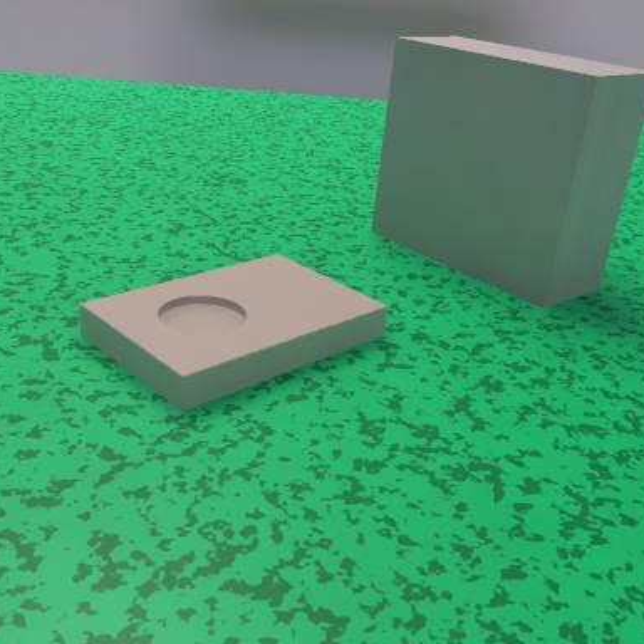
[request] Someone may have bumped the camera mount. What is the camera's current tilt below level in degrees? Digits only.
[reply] 25
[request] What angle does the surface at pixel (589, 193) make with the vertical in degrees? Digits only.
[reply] 0
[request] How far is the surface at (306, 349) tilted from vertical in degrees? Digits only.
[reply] 0
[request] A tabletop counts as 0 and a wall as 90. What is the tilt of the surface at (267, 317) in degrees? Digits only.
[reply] 0
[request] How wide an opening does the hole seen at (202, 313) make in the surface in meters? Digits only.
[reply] 0.04
